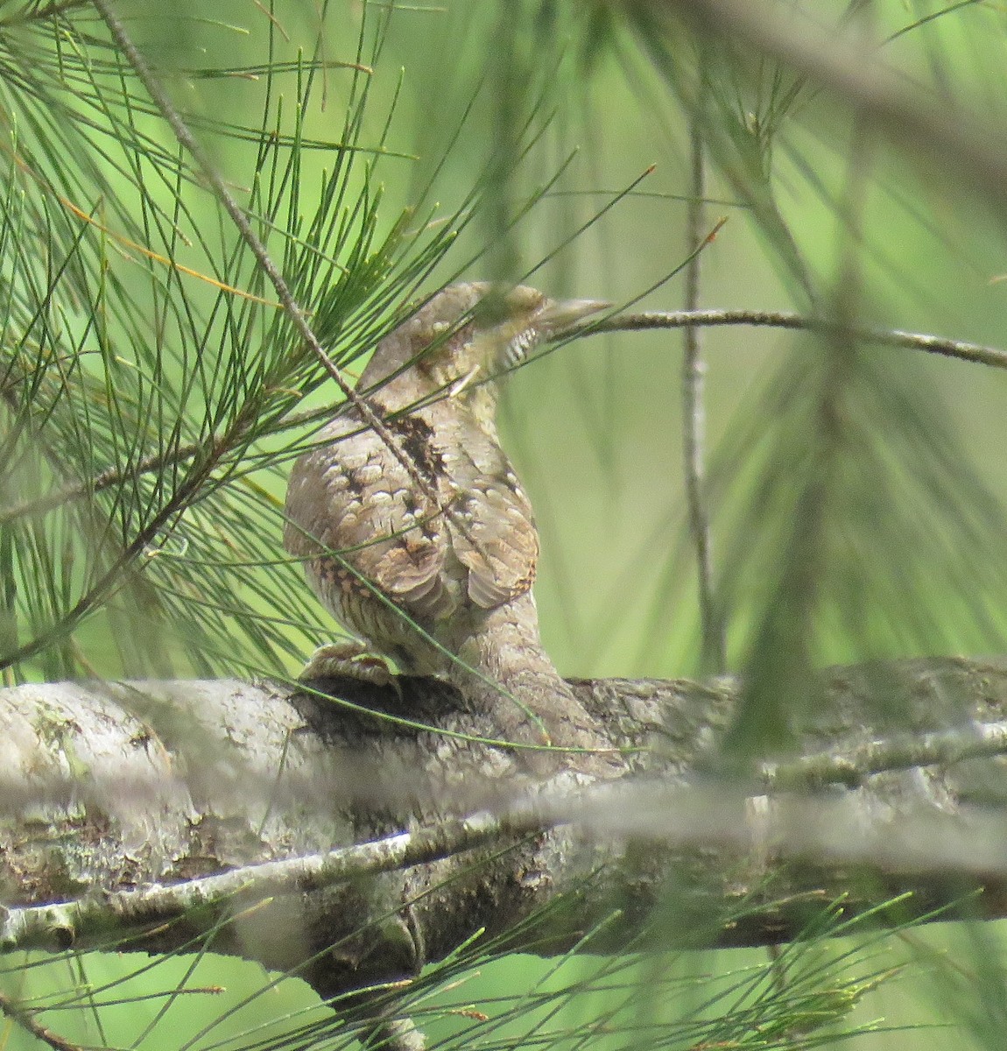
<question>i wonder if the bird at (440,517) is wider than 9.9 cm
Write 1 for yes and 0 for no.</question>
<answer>0</answer>
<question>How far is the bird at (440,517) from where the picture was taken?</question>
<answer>About 48.1 cm</answer>
